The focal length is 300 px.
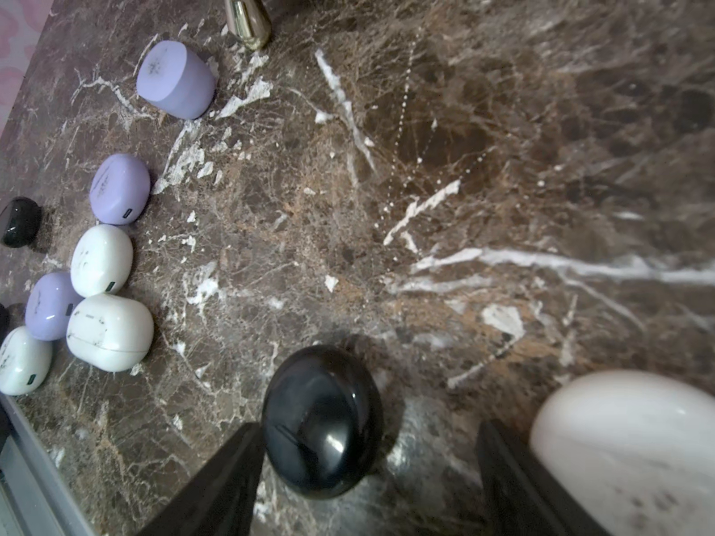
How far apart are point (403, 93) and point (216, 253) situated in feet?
0.428

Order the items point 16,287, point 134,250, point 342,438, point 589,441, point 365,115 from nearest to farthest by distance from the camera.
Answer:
point 589,441
point 342,438
point 365,115
point 134,250
point 16,287

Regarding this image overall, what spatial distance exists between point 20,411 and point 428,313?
1.148 ft

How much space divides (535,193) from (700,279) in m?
0.049

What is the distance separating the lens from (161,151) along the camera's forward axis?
23.1 centimetres

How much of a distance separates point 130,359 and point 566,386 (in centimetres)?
21.3

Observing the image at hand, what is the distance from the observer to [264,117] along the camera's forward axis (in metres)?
0.182

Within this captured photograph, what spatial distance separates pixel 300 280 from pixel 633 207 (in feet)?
0.422

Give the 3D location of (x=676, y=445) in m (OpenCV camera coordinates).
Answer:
(0.072, 0.037, 0.065)

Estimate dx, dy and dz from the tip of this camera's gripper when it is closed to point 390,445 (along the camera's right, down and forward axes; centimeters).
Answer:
(0.9, 1.1, 1.6)

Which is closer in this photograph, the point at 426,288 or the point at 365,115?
the point at 426,288

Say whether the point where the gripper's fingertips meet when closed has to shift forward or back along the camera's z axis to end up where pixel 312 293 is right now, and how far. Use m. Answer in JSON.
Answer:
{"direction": "forward", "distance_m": 0.046}

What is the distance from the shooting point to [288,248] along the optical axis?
15.4 cm

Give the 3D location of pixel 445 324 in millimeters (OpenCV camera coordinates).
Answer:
(33, 20, 110)

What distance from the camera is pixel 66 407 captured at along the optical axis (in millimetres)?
225

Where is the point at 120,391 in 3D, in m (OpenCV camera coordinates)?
(-0.152, 0.074, 0.198)

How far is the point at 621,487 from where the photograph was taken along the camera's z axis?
0.068m

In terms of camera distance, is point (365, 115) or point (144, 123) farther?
point (144, 123)

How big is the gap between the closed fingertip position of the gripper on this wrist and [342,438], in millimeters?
9

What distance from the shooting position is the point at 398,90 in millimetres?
140

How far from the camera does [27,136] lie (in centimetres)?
39.4

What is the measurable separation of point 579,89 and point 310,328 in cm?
13.6

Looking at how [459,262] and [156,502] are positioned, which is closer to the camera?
[459,262]

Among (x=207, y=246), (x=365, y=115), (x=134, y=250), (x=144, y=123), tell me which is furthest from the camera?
(x=144, y=123)

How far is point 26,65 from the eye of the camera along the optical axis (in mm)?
491

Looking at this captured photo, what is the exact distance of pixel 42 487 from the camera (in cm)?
21.8

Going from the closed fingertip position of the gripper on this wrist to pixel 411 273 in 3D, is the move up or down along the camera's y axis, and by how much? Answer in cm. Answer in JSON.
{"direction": "up", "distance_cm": 4.9}
